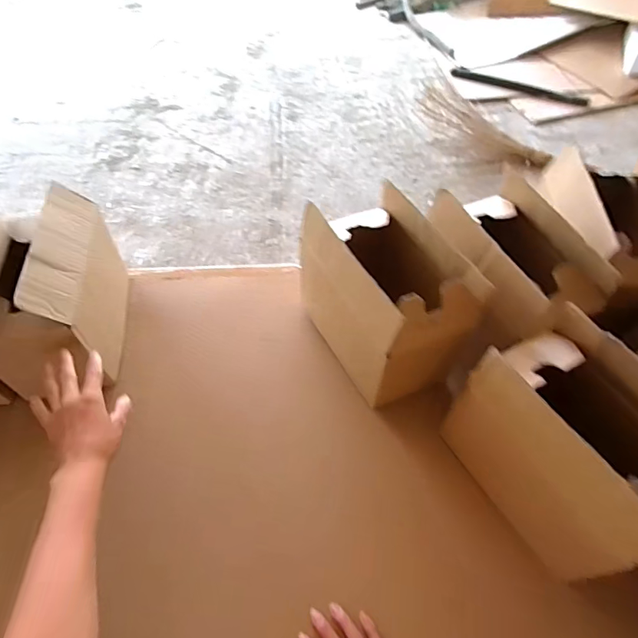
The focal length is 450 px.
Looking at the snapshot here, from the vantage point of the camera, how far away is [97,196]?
203.5cm

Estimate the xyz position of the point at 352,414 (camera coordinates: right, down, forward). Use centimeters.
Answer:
(5.4, 16.0, 73.5)

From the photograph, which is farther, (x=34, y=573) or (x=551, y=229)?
(x=551, y=229)

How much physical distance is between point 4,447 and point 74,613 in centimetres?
38.7

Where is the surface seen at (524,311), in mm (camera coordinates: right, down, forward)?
(245, -8, 543)

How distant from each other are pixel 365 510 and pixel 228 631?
0.903 feet

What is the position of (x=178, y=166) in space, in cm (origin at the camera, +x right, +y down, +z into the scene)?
(-67.5, -72.7, 218.9)

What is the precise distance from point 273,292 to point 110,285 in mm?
263

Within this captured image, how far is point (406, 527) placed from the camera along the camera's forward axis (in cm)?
69.5

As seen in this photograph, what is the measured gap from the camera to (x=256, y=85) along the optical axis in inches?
101.81

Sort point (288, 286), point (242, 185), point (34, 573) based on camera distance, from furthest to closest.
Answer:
point (242, 185)
point (288, 286)
point (34, 573)

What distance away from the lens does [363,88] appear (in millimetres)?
2597

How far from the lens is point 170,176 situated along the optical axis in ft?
7.043

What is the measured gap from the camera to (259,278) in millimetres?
771

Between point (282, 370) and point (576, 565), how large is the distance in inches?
18.57

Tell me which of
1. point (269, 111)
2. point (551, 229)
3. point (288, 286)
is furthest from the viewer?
point (269, 111)

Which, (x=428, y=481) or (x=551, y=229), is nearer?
(x=551, y=229)

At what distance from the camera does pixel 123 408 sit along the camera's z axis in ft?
1.735

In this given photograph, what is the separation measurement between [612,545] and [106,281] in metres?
0.736

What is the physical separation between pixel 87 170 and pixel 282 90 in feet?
3.725

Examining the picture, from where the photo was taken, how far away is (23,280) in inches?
21.14

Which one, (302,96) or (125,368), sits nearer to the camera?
(125,368)

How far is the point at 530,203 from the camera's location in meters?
0.634
